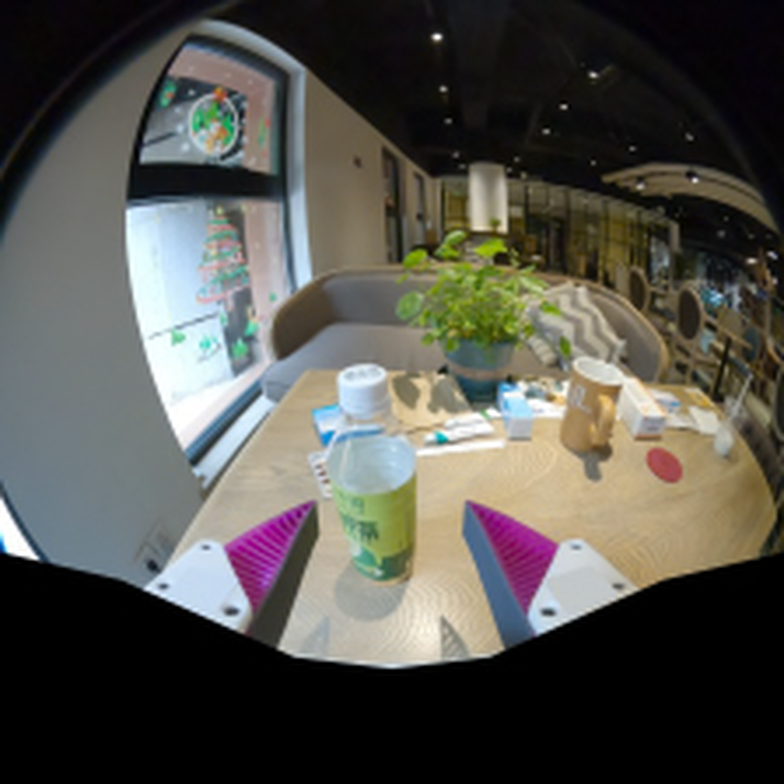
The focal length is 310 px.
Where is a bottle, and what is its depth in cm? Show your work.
Pixel: (372, 463)
Edges: (330, 474), (414, 474)
Apparent size = 414 − 330 = 84 px
Actual size ≈ 5.5 cm
Distance = focal length × actual size ÷ apparent size = 310 × 5.5 ÷ 84 = 20.3 cm
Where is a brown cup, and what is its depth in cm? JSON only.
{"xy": [593, 386], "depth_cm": 35.7}
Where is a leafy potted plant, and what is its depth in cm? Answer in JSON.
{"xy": [477, 313], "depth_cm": 47.6}
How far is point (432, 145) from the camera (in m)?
3.805
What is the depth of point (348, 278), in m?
1.521
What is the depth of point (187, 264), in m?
0.886
